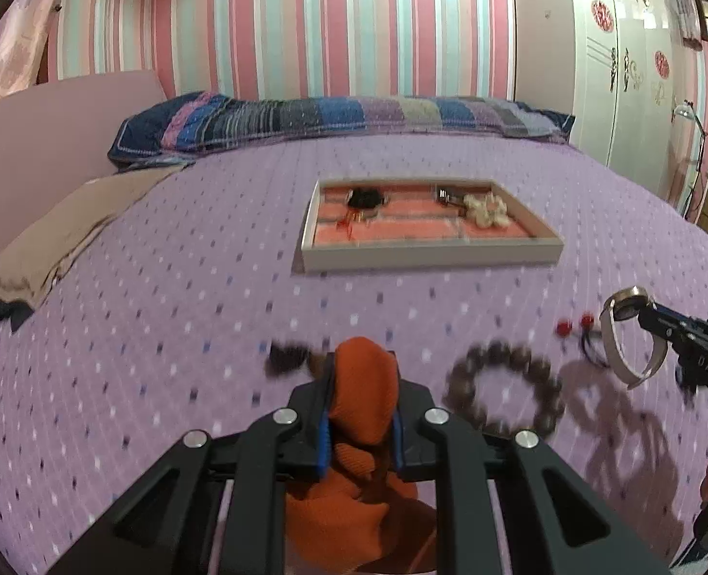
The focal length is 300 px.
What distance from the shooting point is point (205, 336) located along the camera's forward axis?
25.2 centimetres

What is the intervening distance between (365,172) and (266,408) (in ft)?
1.85

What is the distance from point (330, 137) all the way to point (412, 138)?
309 millimetres

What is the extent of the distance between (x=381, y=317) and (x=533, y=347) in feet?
0.48

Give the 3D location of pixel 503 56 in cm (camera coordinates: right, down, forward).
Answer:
(98.9, -153.4, 134.5)

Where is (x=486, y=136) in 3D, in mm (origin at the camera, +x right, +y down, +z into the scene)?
(579, -662, 1099)

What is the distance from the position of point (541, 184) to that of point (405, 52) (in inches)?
54.03

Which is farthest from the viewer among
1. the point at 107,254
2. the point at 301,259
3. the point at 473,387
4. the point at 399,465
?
the point at 107,254

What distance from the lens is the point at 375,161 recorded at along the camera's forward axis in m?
0.70

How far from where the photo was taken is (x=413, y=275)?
32.2cm

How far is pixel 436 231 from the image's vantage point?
1.326 feet

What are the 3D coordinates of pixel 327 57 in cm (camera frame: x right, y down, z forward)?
(-16.0, -132.5, 134.5)

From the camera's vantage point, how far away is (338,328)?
263mm

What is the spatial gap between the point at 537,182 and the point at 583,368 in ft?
1.95

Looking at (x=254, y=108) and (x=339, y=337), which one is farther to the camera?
(x=254, y=108)

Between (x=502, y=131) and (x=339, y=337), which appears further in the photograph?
(x=502, y=131)

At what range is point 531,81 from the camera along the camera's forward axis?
4.259ft

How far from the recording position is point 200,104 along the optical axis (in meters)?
1.14

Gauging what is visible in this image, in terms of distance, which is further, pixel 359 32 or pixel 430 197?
pixel 359 32

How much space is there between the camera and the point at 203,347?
242mm

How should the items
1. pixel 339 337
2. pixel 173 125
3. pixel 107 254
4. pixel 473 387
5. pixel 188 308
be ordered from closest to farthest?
pixel 473 387
pixel 339 337
pixel 188 308
pixel 107 254
pixel 173 125

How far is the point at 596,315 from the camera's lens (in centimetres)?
25.2

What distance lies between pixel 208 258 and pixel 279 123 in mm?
883
